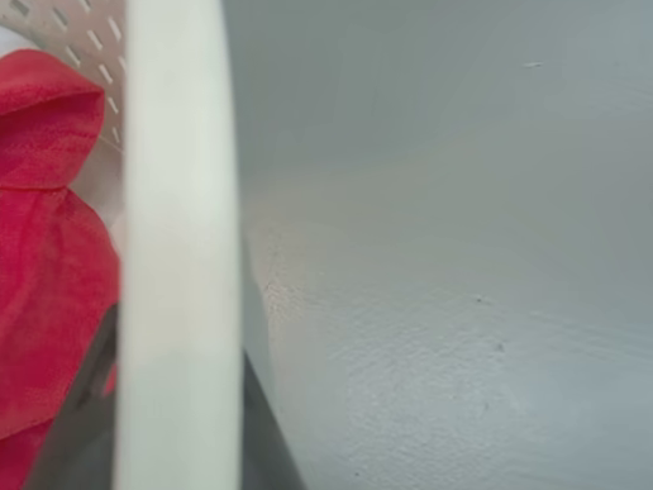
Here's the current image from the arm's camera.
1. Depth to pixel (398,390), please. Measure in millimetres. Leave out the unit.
203
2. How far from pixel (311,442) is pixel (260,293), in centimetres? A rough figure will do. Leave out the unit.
5
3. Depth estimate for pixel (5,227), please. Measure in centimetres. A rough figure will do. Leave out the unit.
15
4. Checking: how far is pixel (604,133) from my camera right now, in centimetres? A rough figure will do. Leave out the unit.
23
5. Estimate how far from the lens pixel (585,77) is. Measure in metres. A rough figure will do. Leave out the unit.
0.23
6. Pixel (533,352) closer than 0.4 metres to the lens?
Yes.
